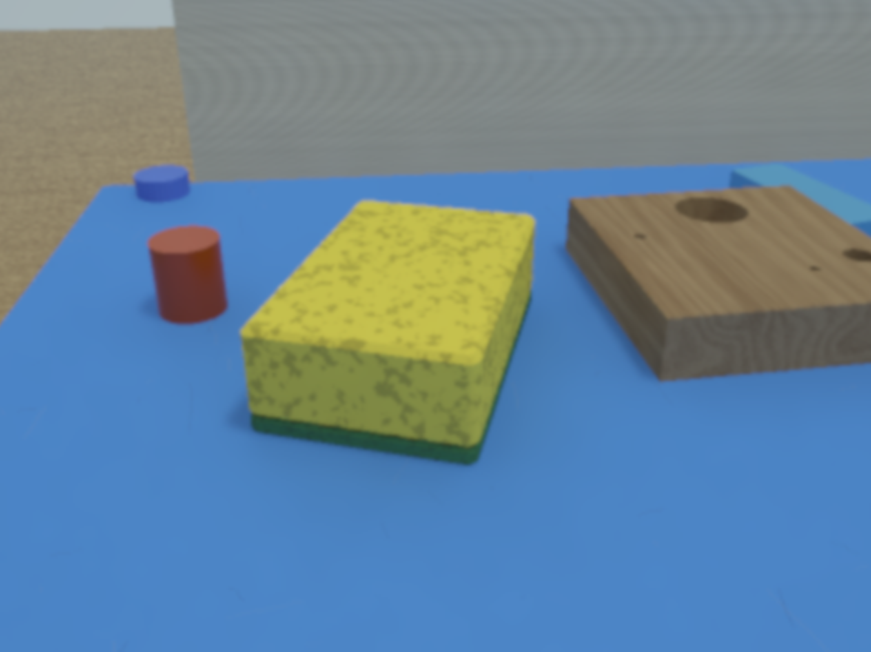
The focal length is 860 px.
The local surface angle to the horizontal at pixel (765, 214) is 0 degrees.
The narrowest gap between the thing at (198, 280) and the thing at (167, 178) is 112 mm.
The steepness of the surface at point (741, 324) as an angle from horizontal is 89 degrees.
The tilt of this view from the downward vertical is 61 degrees.
